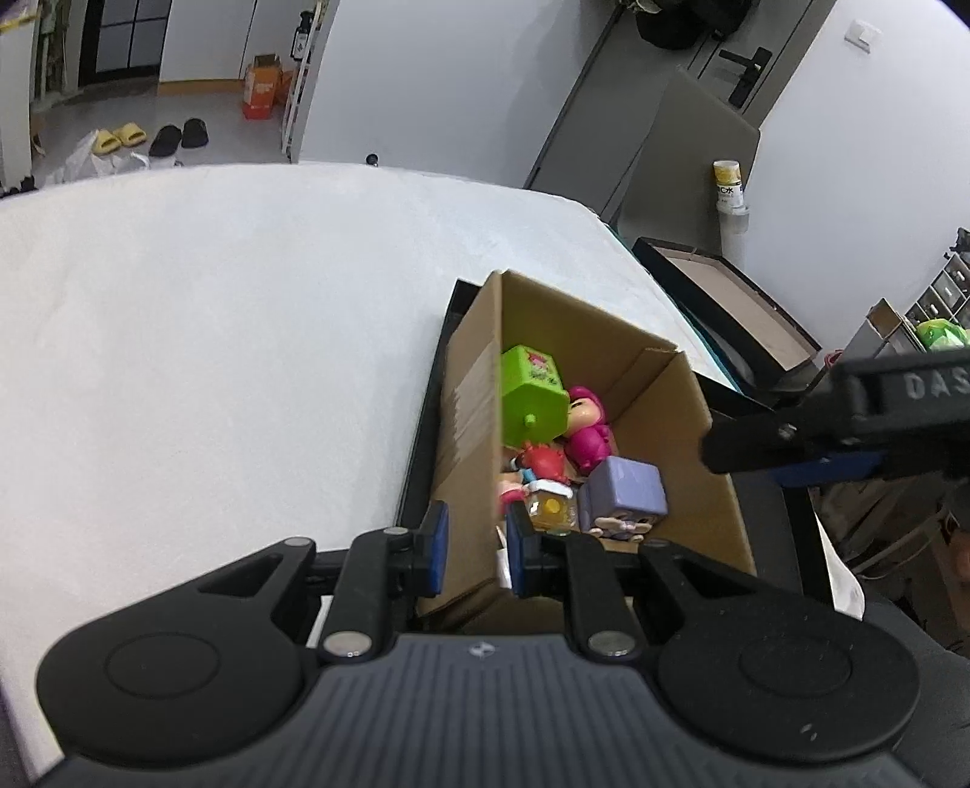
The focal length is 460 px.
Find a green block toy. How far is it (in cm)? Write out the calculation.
Pixel: (533, 395)
Edges: (534, 350), (536, 444)
Size in pixels = √((536 − 534)² + (444 − 350)²) = 94 px
Real size ≈ 6.3 cm
Depth = focal length × real size / size in pixels = 460 × 6.3 / 94 = 30.8 cm
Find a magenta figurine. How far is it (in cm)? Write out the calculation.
Pixel: (587, 430)
Edges: (565, 431), (610, 430)
Size in pixels = √((610 − 565)² + (431 − 430)²) = 45 px
Real size ≈ 3.1 cm
Depth = focal length × real size / size in pixels = 460 × 3.1 / 45 = 31.7 cm
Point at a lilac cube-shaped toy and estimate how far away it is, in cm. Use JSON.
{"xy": [624, 496], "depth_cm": 26.1}
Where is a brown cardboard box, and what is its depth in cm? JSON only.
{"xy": [648, 390], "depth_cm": 33.1}
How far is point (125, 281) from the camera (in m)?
0.289
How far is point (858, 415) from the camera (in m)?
0.084
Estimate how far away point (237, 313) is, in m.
0.313
